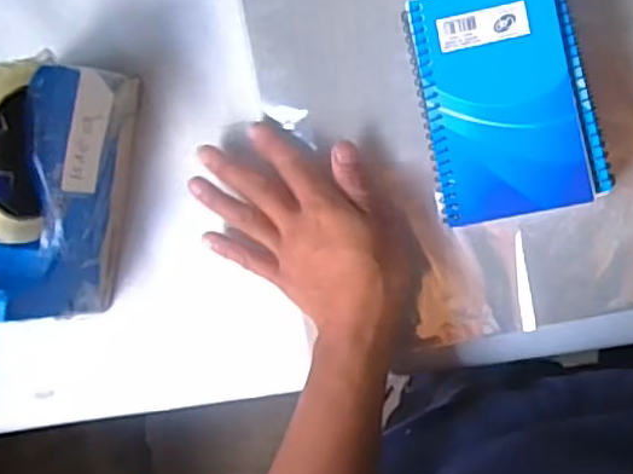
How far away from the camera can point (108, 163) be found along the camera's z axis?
48.3cm

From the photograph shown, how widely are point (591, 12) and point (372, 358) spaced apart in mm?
248

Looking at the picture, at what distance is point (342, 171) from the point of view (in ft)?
1.42

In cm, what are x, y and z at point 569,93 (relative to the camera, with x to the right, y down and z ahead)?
(13.8, -7.8, 35.7)

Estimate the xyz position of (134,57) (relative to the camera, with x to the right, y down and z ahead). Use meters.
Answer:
(-0.120, -0.123, 0.490)

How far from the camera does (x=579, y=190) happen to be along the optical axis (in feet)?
1.17

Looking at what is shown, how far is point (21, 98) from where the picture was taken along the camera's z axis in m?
0.43

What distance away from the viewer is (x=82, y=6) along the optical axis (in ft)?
1.64

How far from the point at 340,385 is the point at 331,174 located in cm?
12.7

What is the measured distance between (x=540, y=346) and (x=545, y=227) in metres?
0.07

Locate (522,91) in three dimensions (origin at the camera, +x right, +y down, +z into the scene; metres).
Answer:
(0.113, -0.080, 0.364)

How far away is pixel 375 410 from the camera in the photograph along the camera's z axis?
39.0 cm

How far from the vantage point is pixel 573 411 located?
1.147 feet

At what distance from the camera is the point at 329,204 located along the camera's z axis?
42.0 cm

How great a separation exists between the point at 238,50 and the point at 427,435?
0.28 metres

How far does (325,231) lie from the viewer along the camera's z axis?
0.42m

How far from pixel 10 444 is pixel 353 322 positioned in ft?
3.10

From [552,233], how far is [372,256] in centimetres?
11.4
